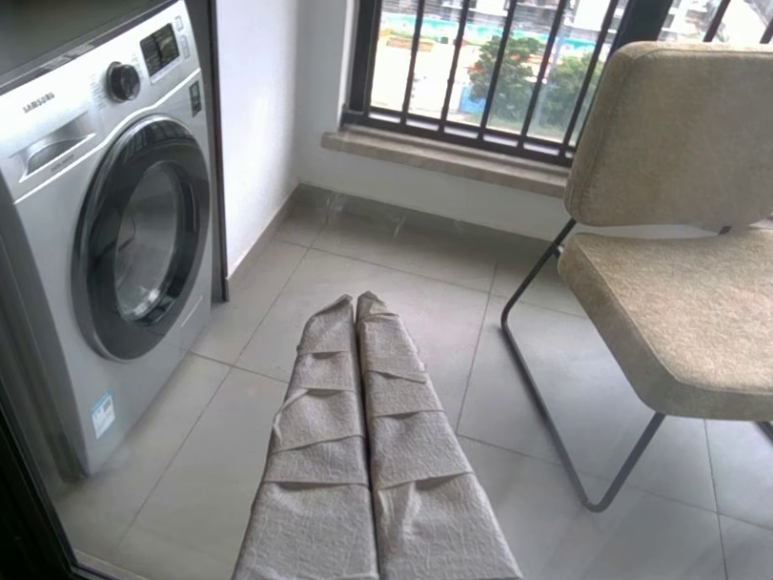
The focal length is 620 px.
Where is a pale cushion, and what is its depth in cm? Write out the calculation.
Pixel: (708, 108)
Endpoints: (699, 225), (702, 43)
Apparent size = √((702 - 699)² + (225 - 43)²) = 182 px
Actual size ≈ 40.5 cm
Depth = focal length · actual size / apparent size = 620 · 40.5 / 182 = 138.0 cm
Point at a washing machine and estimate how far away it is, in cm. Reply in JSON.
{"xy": [48, 98], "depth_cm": 87.0}
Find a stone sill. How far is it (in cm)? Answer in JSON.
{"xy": [446, 158], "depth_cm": 187.9}
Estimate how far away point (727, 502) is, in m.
1.341
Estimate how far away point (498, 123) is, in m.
1.859
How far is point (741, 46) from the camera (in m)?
1.248
